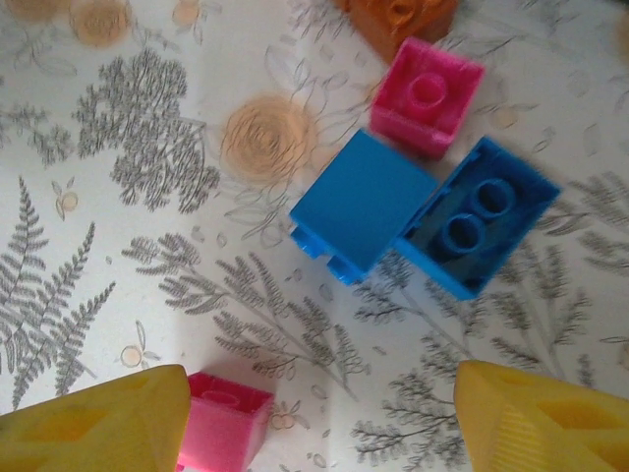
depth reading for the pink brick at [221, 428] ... 11.3 cm
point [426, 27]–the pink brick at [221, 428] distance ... 16.0 cm
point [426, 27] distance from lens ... 14.9 cm
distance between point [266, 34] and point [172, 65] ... 4.6 cm
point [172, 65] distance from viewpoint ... 17.5 cm
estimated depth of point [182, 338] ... 15.1 cm
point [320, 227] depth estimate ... 12.2 cm
